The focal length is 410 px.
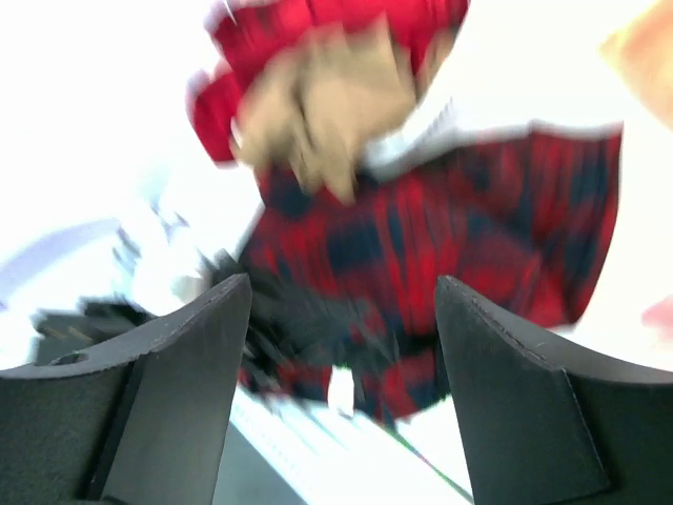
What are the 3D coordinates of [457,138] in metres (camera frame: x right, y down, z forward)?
(0.132, -0.129, 0.478)

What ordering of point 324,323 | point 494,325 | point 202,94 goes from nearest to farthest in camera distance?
point 494,325 < point 324,323 < point 202,94

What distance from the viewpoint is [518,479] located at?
0.09 meters

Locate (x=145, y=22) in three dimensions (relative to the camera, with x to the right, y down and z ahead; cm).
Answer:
(-28.0, -32.6, 59.4)

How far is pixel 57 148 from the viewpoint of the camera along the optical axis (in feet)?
1.91

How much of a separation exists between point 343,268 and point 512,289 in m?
0.18

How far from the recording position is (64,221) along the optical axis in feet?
2.07

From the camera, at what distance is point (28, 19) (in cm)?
50.1

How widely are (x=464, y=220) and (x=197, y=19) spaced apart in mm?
528

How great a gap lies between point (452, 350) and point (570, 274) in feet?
1.14

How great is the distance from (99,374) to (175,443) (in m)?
0.04

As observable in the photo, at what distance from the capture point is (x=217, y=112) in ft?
1.77

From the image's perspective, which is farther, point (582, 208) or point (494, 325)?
point (582, 208)

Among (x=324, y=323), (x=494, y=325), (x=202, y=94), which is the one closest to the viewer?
(x=494, y=325)

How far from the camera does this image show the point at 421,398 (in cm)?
39.4

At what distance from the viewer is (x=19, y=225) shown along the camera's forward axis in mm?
591

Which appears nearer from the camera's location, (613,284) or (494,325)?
(494,325)

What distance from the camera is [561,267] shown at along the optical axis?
16.47 inches

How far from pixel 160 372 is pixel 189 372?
1.4 cm

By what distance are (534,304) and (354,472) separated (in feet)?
0.93

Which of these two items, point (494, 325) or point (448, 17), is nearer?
point (494, 325)

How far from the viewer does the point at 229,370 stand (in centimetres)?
12.1

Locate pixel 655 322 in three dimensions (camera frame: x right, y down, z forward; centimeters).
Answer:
(30.1, 6.8, 39.8)
